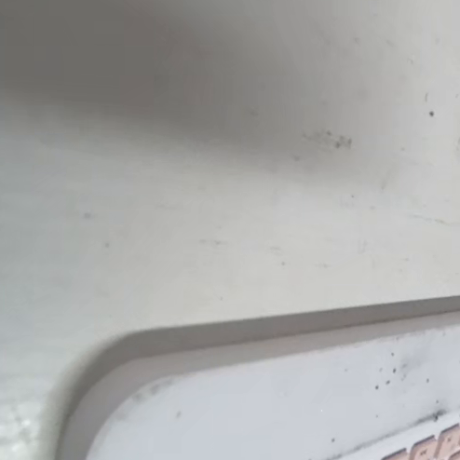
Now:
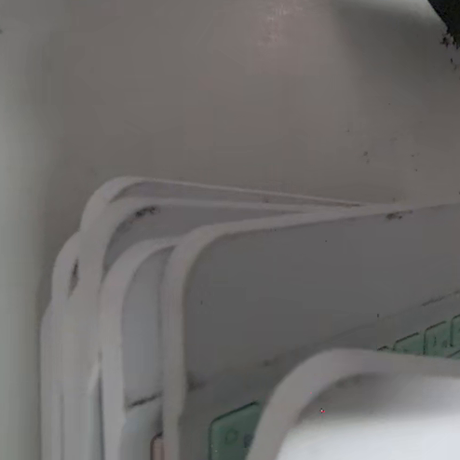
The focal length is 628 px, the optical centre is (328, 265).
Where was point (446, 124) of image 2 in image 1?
out of view
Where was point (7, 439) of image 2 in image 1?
out of view
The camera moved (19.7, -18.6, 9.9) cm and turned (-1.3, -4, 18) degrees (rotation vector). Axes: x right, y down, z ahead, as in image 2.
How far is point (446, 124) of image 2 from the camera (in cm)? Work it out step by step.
Match in image 1: out of view, so can't triangulate
Depth by eye ≈ 28.6 cm
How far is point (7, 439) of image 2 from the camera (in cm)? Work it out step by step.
Match in image 1: out of view, so can't triangulate
Depth by eye ≈ 14.4 cm
